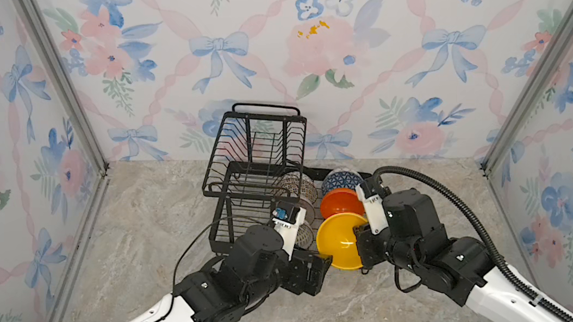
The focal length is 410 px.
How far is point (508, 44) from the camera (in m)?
0.981
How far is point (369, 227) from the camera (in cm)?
68.3
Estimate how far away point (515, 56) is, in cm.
100.5
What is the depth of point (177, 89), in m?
1.074
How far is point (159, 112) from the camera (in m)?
1.127
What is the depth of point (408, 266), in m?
0.603
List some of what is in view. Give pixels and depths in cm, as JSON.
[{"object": "brown checker pattern bowl", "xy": [303, 187], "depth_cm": 111.3}]
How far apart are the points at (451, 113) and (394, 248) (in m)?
0.677
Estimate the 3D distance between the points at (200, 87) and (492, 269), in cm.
82.3
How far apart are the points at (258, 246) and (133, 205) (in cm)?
69.3
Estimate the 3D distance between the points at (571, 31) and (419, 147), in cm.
44.4
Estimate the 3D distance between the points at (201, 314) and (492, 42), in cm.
93.3
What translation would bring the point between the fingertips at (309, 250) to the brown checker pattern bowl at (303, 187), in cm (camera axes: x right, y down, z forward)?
1.6, -13.5, 35.7
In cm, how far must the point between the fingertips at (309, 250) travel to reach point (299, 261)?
11.1
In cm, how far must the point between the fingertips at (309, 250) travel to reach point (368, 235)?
12.2
